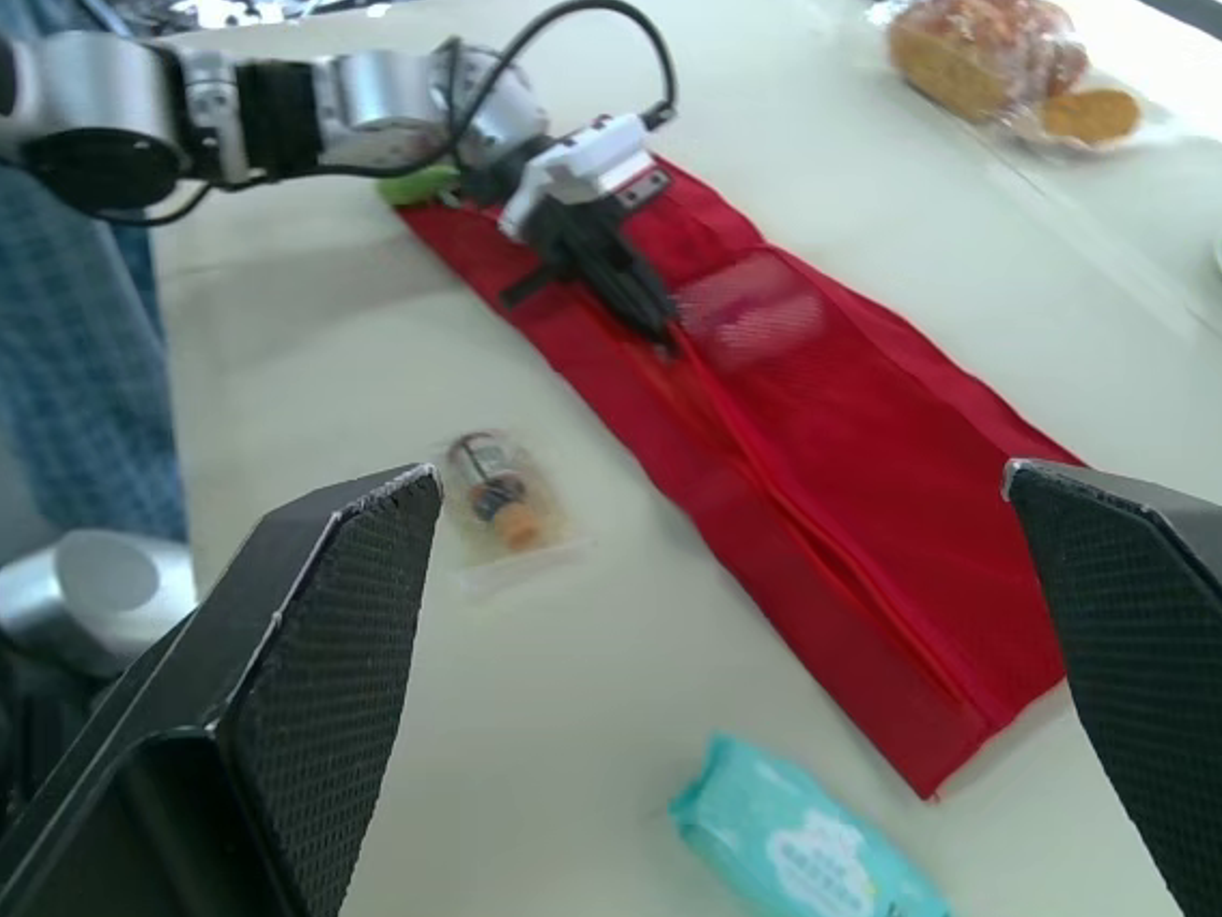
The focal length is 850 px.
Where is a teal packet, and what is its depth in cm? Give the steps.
Location: (816, 870)
Opposite edges: (755, 912), (851, 816)
Size in pixels = √((851 - 755)² + (912 - 816)²) = 136 px
True size ≈ 4.8 cm
Depth = focal length × true size / size in pixels = 850 × 4.8 / 136 = 30.0 cm
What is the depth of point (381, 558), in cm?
8.3
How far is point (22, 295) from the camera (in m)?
0.823
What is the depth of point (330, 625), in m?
0.070
